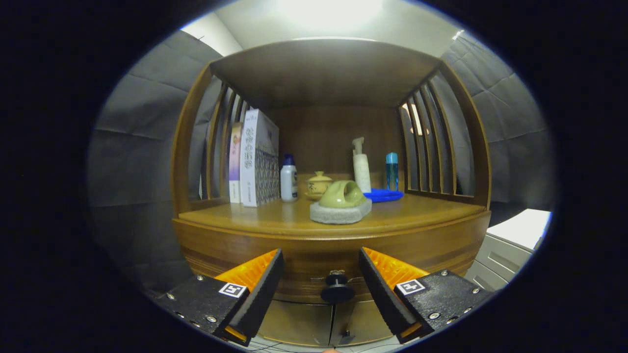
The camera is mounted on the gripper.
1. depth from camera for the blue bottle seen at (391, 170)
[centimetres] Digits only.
41.8
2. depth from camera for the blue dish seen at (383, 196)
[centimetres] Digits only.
35.2
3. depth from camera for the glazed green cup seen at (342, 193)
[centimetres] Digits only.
21.1
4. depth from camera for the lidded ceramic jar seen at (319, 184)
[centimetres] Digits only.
39.8
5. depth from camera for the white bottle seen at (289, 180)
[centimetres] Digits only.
38.7
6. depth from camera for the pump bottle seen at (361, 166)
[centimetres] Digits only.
43.3
